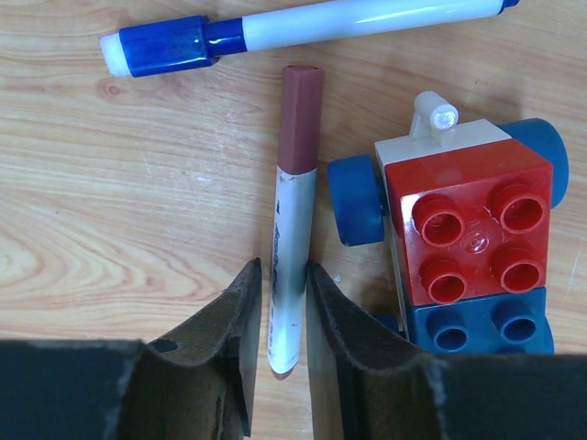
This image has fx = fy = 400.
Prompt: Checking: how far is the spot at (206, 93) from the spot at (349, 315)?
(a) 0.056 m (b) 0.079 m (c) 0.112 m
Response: (b) 0.079 m

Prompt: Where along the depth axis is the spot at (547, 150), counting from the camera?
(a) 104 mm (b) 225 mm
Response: (a) 104 mm

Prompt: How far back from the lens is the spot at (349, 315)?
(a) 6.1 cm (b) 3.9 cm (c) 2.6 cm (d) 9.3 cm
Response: (d) 9.3 cm

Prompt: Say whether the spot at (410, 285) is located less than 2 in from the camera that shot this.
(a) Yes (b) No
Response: (b) No

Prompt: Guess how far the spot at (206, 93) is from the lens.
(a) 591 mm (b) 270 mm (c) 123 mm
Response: (c) 123 mm

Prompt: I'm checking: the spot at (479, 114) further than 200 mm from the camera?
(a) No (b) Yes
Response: (a) No

